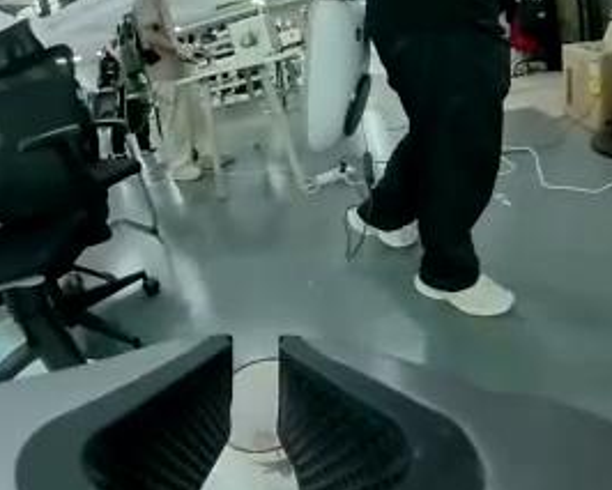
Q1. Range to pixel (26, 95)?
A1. 0.90 m

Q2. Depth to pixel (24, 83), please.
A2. 0.88 m

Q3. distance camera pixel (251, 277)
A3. 1.34 m

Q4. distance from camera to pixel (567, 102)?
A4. 1.96 m

